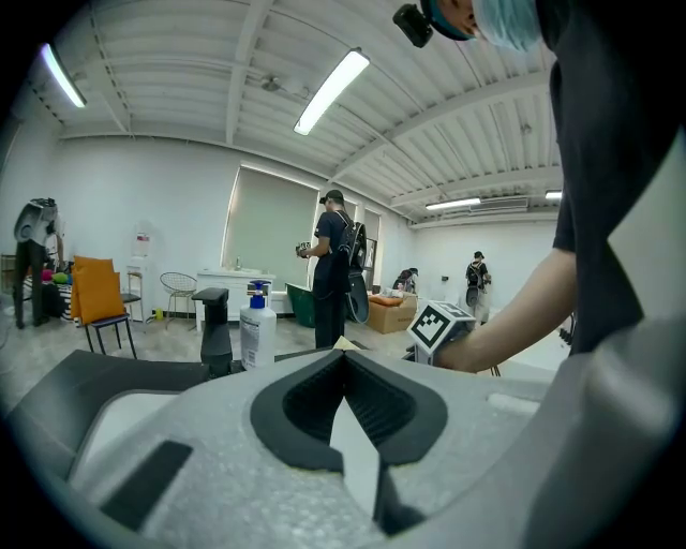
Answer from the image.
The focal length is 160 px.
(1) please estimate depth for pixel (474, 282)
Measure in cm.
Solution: ~325 centimetres
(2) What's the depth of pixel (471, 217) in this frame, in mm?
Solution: ~3363 millimetres
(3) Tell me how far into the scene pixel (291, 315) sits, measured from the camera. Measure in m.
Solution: ~2.84 metres
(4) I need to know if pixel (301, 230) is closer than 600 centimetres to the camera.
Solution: yes
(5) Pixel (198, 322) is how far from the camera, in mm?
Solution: ~1624 millimetres
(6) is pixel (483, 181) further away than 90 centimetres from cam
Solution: yes
